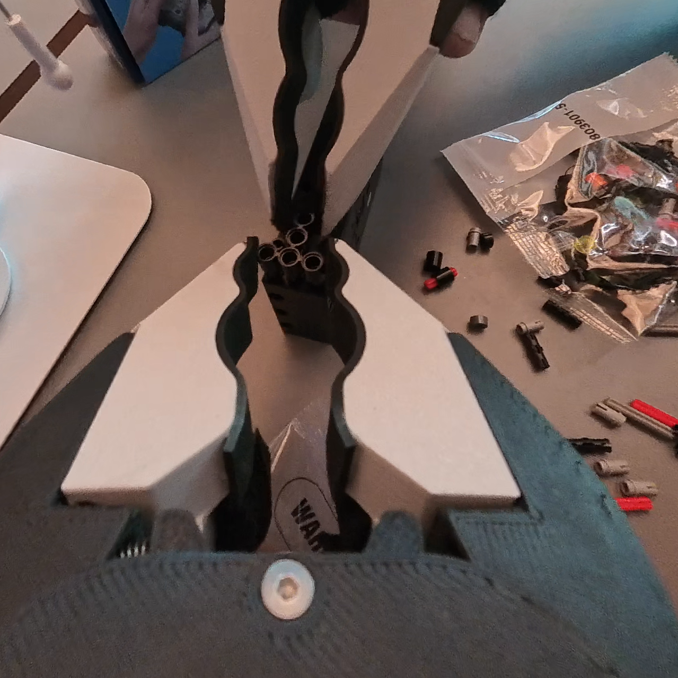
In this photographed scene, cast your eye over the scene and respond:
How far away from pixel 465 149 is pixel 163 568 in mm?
233

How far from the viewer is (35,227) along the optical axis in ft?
0.74

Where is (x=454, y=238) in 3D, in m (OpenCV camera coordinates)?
(0.057, -0.052, 0.217)

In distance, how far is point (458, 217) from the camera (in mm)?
221

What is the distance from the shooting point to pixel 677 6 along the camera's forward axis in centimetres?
25.9

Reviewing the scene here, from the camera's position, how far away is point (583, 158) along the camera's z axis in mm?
213

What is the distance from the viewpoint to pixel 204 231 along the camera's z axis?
0.735ft

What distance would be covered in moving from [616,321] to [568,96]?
12.5 centimetres

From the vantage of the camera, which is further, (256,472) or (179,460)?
(256,472)

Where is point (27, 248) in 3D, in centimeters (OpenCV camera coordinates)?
(-17.8, -5.2, 22.1)

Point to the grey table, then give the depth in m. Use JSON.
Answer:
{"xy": [470, 125], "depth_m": 0.239}

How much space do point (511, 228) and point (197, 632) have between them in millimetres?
205

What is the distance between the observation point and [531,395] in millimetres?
192

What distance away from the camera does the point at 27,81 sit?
0.892ft

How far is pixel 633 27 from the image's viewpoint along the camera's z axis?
256 millimetres

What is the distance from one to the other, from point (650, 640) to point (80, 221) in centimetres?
26.9
